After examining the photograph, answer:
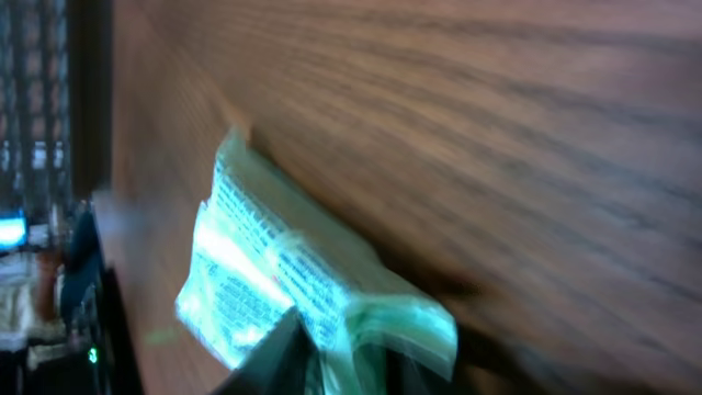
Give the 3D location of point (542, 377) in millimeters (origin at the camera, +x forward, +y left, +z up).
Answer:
(69, -38, -36)

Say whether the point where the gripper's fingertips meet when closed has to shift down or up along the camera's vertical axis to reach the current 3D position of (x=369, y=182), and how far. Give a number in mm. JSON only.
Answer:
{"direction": "up", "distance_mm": 39}

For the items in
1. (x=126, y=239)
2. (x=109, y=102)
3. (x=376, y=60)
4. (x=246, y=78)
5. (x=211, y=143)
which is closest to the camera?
(x=376, y=60)

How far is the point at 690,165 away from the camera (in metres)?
0.05

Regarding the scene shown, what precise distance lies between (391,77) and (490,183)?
3.9 cm

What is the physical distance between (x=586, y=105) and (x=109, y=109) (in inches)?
19.79

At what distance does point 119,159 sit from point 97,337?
0.21 meters

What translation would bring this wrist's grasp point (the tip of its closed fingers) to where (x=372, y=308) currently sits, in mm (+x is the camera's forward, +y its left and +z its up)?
(-20, -5, 11)

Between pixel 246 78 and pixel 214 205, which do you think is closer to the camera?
pixel 214 205

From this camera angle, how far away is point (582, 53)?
0.06 metres

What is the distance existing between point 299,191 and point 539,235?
0.262ft

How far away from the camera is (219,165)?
137 mm

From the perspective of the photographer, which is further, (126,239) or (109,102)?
(109,102)

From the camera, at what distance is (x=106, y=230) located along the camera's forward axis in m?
0.49

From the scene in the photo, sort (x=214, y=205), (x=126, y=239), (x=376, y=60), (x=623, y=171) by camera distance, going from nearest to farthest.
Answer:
(x=623, y=171)
(x=376, y=60)
(x=214, y=205)
(x=126, y=239)

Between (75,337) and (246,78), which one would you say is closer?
(246,78)

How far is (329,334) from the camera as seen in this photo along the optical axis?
0.257ft

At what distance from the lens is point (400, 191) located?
93 mm

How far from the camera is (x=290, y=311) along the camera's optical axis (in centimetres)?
8.9

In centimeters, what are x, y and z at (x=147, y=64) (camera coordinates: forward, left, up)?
(28.2, 16.0, 10.5)

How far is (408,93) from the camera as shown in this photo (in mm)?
90

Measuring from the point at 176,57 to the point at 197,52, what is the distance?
4.0 centimetres

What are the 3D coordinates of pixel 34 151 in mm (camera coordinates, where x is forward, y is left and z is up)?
(429, 382, 53)

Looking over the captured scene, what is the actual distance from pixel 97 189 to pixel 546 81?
23.69 inches

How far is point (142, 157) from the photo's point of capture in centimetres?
31.1

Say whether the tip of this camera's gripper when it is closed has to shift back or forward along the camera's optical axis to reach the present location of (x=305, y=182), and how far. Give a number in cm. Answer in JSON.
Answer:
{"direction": "forward", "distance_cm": 3.1}

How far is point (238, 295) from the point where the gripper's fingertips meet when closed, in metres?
0.04
